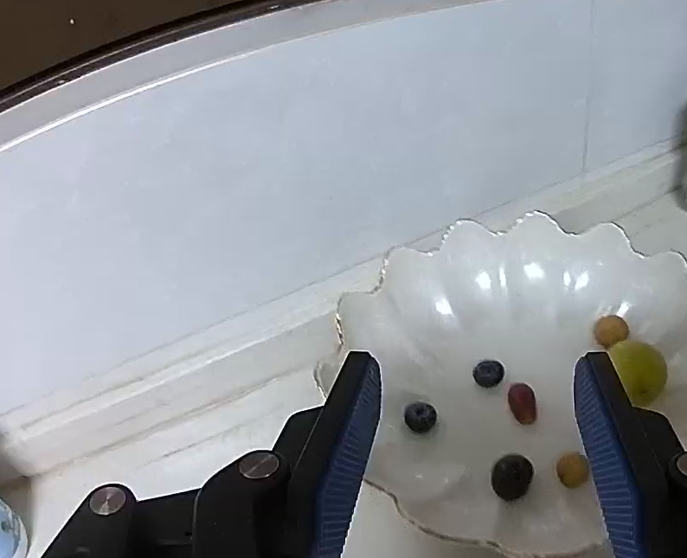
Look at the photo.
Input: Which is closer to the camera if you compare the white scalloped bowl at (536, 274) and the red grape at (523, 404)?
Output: The red grape.
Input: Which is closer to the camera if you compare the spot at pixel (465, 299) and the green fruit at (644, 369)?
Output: The green fruit at (644, 369).
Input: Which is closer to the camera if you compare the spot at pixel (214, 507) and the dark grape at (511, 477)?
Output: The spot at pixel (214, 507).
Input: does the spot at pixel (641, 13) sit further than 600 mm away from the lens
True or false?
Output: False.
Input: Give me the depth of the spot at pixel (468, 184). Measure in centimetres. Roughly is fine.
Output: Around 42 cm.
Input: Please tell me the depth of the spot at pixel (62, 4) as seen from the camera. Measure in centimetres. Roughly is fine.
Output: Around 29 cm.
